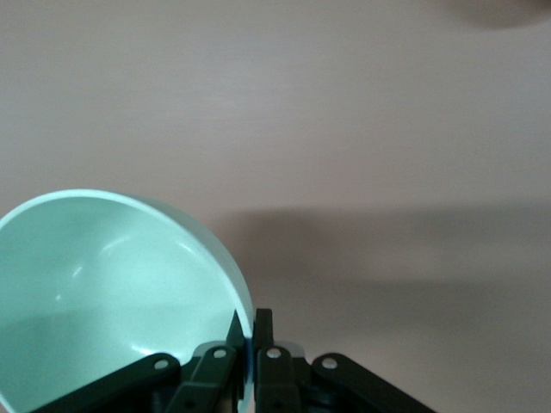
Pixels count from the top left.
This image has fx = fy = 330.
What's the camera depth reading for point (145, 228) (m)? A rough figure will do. About 0.19 metres
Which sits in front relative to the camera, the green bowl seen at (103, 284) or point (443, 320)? The green bowl seen at (103, 284)
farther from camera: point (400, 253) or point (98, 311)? Point (400, 253)
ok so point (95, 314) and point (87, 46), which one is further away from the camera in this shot Point (87, 46)
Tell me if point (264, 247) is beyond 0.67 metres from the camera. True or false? False
